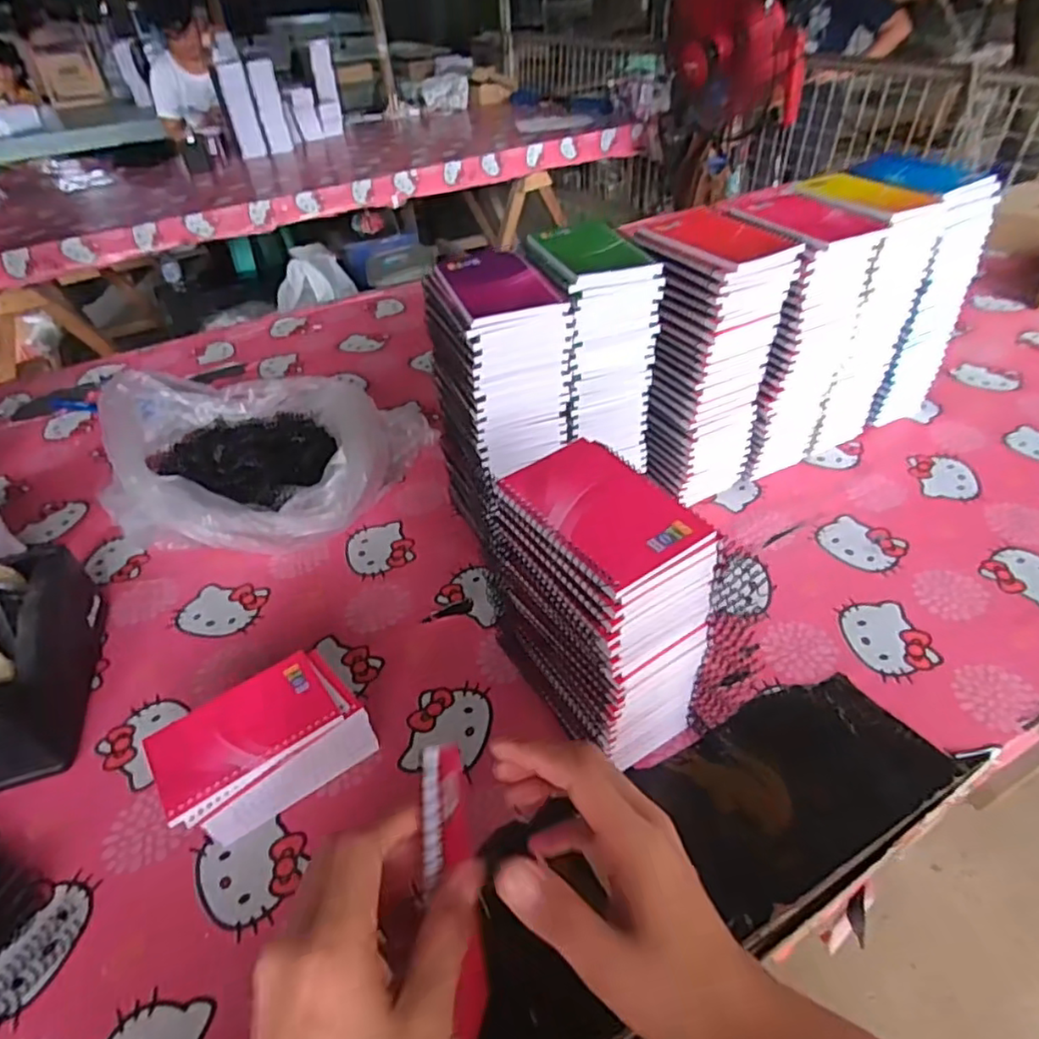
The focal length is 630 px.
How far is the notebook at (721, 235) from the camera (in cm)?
59.0
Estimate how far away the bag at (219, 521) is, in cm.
76.3
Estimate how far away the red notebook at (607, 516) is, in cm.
41.5
